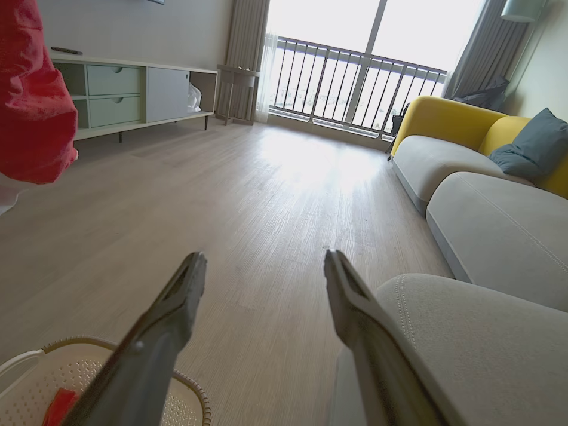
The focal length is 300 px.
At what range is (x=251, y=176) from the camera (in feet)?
5.823

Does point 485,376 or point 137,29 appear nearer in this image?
point 485,376

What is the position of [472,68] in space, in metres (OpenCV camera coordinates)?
(1.807, -1.386, 2.930)

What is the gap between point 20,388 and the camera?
1.293 feet

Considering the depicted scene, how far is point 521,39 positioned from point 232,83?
267.9 centimetres

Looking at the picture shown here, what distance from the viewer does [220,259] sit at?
0.994 metres

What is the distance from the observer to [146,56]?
2041mm

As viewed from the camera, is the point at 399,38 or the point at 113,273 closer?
the point at 113,273

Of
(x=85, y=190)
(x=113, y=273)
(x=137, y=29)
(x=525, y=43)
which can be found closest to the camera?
(x=113, y=273)

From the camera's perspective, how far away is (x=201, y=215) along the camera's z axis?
1.219 meters

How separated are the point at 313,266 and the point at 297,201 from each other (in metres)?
0.562

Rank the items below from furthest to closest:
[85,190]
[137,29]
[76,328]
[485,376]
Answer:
1. [137,29]
2. [85,190]
3. [76,328]
4. [485,376]

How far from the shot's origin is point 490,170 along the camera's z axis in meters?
1.521

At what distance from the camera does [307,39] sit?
3.284m

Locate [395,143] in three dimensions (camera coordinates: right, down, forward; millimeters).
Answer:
(982, -609, 2693)

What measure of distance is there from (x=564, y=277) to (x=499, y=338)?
0.482 metres

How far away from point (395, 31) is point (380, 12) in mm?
240

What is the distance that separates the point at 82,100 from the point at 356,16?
9.537ft

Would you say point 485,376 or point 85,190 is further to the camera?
point 85,190

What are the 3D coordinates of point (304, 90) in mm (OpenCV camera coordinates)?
(238, -1429, 3495)

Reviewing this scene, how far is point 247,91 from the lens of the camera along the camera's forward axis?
3.113 meters

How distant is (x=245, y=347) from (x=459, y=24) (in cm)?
360.1

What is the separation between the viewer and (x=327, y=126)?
11.222ft
